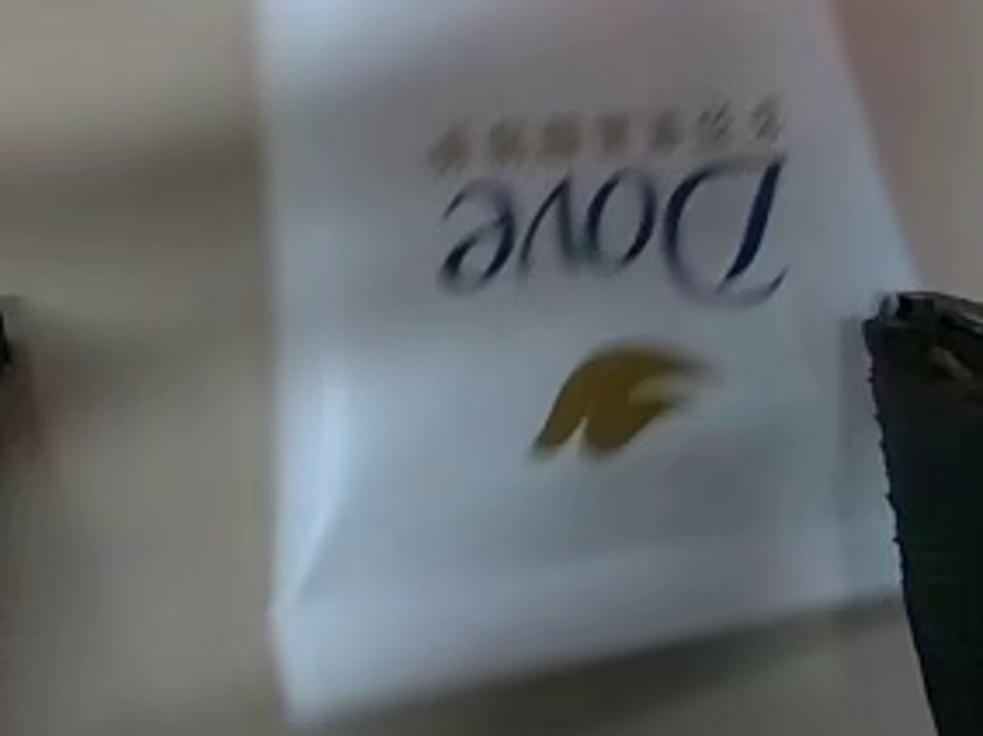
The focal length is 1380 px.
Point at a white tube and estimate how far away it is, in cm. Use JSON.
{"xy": [515, 133], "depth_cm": 9.7}
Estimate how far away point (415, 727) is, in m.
0.092
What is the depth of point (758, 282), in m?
0.100
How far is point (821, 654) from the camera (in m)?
0.095
